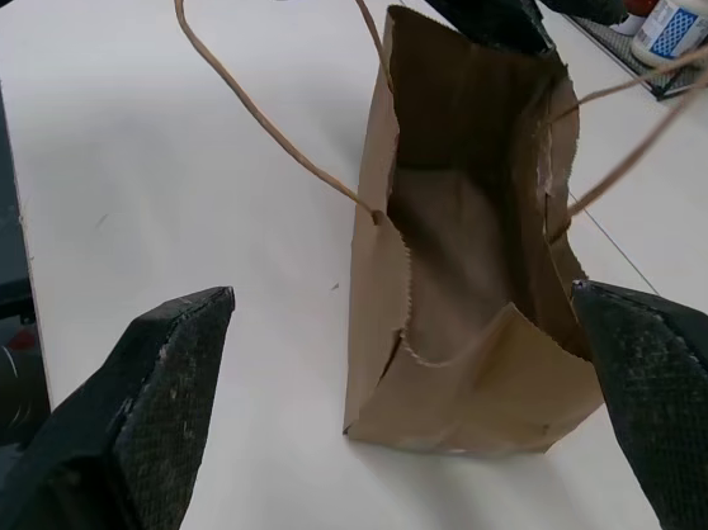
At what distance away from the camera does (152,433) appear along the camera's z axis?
0.065m

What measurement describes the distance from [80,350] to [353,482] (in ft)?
0.524

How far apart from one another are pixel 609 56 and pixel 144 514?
67.1 centimetres

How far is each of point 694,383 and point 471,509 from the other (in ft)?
0.707

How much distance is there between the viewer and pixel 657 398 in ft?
0.244

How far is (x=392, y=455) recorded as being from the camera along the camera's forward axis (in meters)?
0.261

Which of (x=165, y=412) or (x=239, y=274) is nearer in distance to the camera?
(x=165, y=412)

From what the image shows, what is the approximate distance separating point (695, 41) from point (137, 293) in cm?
61.9

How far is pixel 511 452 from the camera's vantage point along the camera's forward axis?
27.0 cm

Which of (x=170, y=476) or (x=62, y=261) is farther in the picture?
(x=62, y=261)

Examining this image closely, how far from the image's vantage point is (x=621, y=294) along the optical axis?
8.7cm

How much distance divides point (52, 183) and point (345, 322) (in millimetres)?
213

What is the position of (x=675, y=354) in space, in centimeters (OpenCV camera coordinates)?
(4.6, 1.3, 7.1)

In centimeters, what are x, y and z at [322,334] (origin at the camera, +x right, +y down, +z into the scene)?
(-1.8, 4.0, 29.4)

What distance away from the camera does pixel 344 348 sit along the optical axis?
29.2 centimetres

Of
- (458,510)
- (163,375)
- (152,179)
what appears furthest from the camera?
(152,179)

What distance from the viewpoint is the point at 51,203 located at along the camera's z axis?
12.41 inches

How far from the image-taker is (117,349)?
0.234 ft

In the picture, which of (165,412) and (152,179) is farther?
(152,179)

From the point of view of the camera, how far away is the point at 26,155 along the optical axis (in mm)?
334

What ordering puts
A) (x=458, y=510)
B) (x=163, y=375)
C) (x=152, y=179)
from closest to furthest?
1. (x=163, y=375)
2. (x=458, y=510)
3. (x=152, y=179)

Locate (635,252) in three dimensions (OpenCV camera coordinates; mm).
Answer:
(222, -10, 392)
